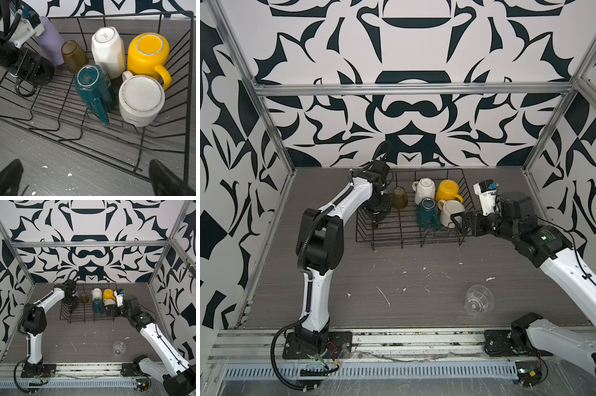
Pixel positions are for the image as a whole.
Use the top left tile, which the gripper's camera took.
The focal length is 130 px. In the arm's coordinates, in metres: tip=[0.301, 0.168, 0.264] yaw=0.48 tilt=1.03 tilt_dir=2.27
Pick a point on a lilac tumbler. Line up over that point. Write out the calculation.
Lilac tumbler: at (49, 40)
Going straight down, the gripper lands at: (120, 169)
Error right in the picture ~ -0.149 m
Error up in the picture ~ 0.304 m
Picture right, in the arm's axes = (cos(yaw), sin(yaw)) = (cos(0.48), sin(0.48)) = (0.887, 0.462)
Picture up, in the arm's axes = (-sin(yaw), cos(yaw)) = (-0.462, 0.887)
Move = error right * picture right + error up * picture up = -0.149 * (0.887, 0.462) + 0.304 * (-0.462, 0.887) = (-0.273, 0.201) m
New position = tip + move = (0.301, 0.168) + (-0.273, 0.201) = (0.028, 0.369) m
Distance to move = sqrt((-0.273)**2 + 0.201**2) = 0.339 m
Already lined up (within 0.02 m)? 0.339 >= 0.02, so no
